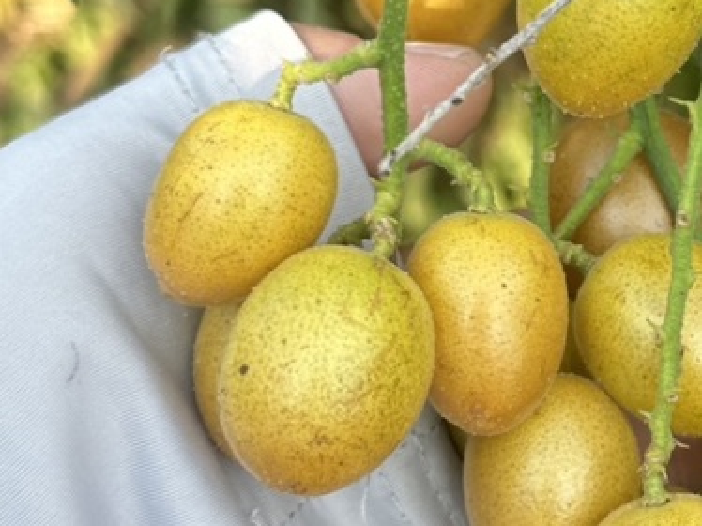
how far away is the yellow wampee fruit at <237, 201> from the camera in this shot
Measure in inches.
11.9 inches
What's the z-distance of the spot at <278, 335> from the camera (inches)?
11.6 inches
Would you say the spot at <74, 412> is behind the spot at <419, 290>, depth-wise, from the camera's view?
yes
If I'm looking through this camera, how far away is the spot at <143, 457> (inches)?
14.8 inches
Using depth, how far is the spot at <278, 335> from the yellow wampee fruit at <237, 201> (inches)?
0.7 inches
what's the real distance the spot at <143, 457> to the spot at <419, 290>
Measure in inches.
3.5 inches
